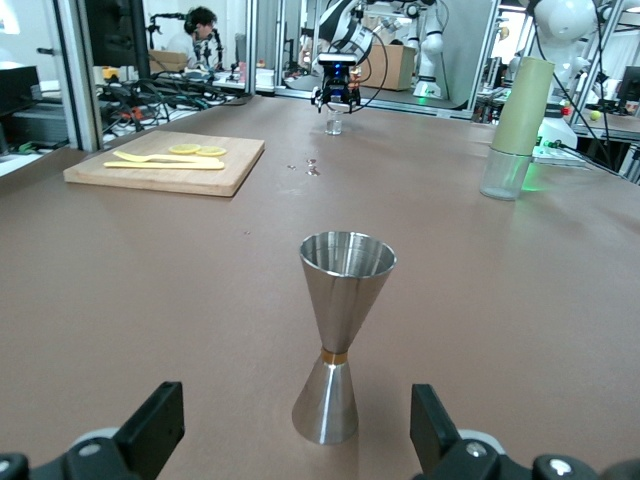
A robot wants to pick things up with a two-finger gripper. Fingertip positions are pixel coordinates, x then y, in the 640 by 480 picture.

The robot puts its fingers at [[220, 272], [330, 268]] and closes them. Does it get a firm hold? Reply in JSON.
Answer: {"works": false, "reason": "slips"}

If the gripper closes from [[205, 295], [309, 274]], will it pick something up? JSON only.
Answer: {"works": false, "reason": "finger_hits_object"}

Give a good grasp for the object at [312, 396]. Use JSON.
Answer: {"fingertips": [[276, 291], [407, 312]]}

